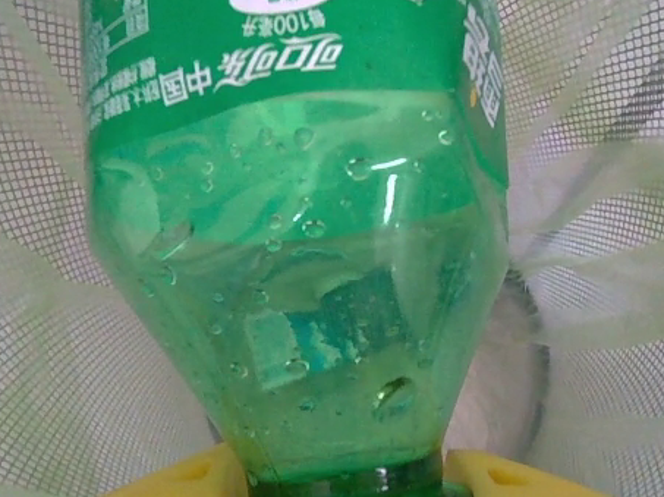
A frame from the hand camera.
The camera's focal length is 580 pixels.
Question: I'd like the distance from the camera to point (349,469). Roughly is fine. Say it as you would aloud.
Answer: three inches

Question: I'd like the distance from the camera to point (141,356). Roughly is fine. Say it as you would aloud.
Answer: ten inches

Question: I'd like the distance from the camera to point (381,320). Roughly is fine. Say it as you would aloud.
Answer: three inches

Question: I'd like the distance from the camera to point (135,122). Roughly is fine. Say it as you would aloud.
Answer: three inches

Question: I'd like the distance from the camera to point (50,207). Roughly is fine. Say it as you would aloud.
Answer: eight inches

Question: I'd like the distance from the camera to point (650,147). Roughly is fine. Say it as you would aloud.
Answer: eight inches

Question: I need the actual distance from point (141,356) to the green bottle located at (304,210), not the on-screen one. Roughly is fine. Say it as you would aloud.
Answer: nine inches

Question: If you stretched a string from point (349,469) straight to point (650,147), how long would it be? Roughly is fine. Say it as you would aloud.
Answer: seven inches

